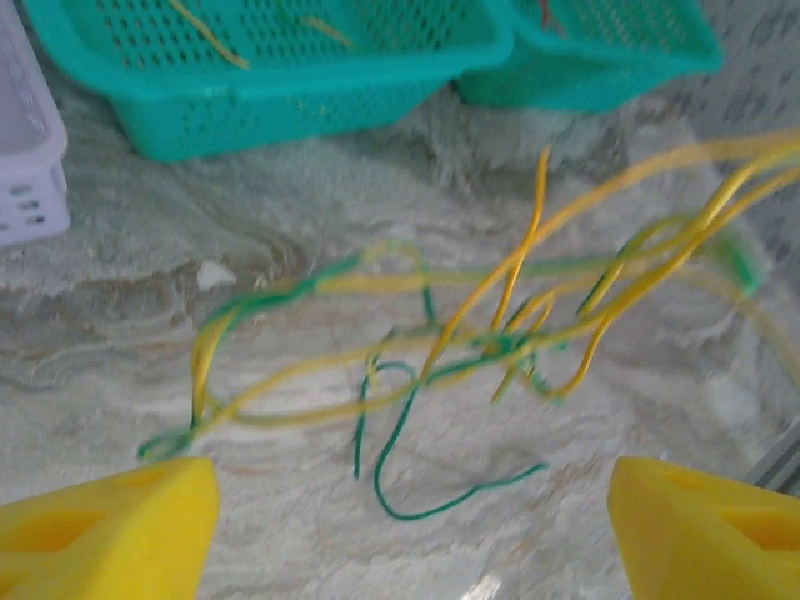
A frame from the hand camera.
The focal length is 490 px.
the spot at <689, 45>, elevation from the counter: 9 centimetres
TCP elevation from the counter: 19 centimetres
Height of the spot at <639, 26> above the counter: 6 centimetres
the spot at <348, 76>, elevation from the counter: 10 centimetres
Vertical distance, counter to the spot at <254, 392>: 0 centimetres
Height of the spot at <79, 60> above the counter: 11 centimetres
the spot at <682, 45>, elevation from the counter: 9 centimetres
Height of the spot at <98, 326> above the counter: 0 centimetres
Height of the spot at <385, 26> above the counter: 3 centimetres
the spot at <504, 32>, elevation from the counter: 11 centimetres
